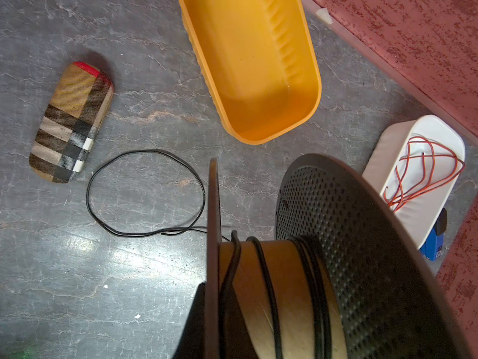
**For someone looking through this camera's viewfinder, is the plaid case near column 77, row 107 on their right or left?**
Left.

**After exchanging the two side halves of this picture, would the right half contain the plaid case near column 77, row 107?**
Yes.

